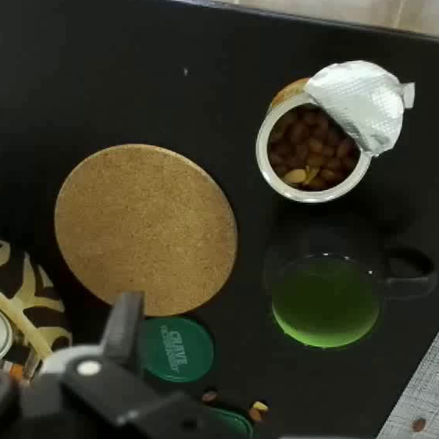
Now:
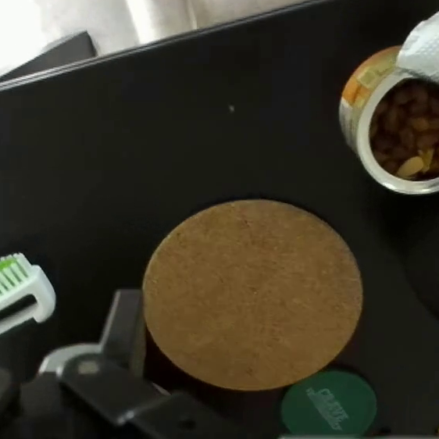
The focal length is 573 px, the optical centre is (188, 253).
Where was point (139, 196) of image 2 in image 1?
[87, 109]
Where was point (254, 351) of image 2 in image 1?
[131, 276]
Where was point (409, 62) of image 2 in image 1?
[314, 90]
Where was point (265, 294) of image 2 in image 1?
[157, 234]
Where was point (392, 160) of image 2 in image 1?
[284, 165]
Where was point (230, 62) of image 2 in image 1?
[197, 32]
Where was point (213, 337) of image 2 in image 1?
[103, 252]
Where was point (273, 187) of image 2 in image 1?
[195, 150]
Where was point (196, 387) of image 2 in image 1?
[76, 287]
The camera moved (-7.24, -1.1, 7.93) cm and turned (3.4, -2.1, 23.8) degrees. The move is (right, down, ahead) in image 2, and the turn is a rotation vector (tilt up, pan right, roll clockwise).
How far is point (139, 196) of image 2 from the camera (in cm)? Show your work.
Same point in image 1: (87, 109)
Lens distortion: small
Corrected for the turn = (87, 109) rotated by (-3.4, 2.1, -23.8) degrees = (67, 192)
Shift in x = 67 - 139 = -72 px
Pixels from centre = 67 - 188 = -121 px
Depth = (focal length * move right - pixels from centre * move ahead) / shift = (573 * (-7.24) - (-121) * 7.93) / (-72) = (-4148.52 - (-959.53)) / (-72) = -3188.99 / (-72) = 44.3 cm
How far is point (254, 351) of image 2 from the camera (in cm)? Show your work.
Same point in image 1: (131, 276)
Lens distortion: small
Corrected for the turn = (131, 276) rotated by (-3.4, 2.1, -23.8) degrees = (172, 326)
Shift in x = 172 - 254 = -82 px
Pixels from centre = 172 - 188 = -16 px
Depth = (focal length * move right - pixels from centre * move ahead) / shift = (573 * (-7.24) - (-16) * 7.93) / (-82) = (-4148.52 - (-126.88)) / (-82) = -4021.64 / (-82) = 49.0 cm
